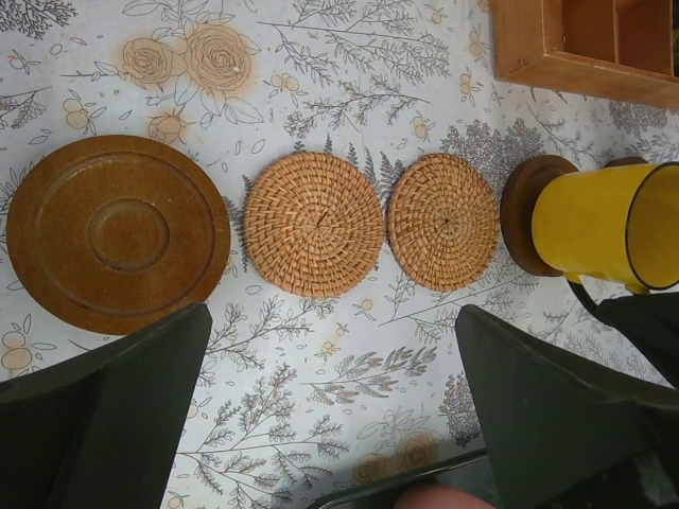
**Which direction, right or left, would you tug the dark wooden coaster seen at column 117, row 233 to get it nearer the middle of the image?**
right

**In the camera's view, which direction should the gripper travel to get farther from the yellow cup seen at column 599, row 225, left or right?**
left

